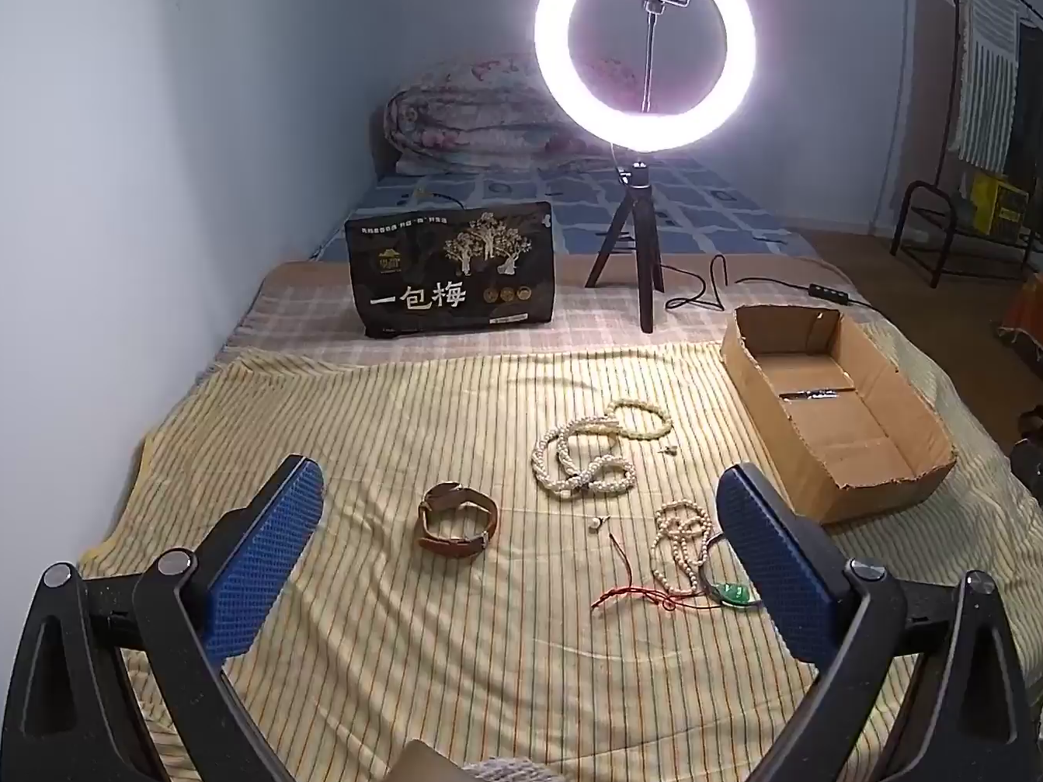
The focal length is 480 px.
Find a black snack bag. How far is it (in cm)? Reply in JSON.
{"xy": [452, 268], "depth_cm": 54.4}
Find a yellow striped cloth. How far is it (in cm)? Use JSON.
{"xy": [436, 674], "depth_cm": 24.2}
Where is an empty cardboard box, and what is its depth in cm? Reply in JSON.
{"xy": [836, 410], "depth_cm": 42.2}
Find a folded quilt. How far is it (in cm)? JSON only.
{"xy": [467, 121], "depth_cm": 119.6}
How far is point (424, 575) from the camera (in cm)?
30.5
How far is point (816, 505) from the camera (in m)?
0.299
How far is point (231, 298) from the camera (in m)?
0.571
